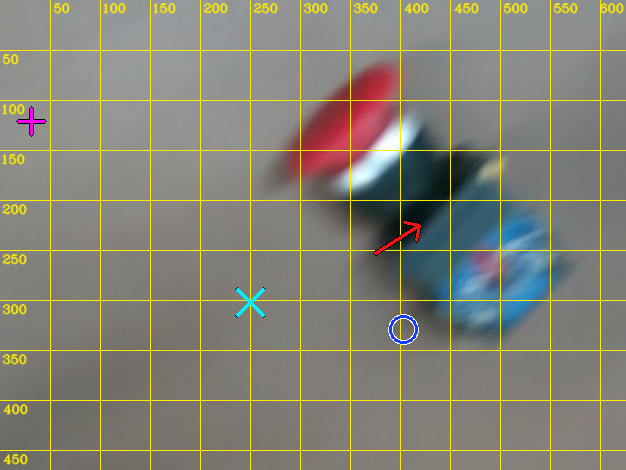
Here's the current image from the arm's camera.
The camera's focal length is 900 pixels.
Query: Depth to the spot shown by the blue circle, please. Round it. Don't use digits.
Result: twenty-eight centimetres
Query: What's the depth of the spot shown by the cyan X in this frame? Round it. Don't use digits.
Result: twenty-seven centimetres
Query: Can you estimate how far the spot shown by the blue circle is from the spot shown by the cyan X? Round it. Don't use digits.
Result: five centimetres
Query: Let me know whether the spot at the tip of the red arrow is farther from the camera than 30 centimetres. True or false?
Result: false
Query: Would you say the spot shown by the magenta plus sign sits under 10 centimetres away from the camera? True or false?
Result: false
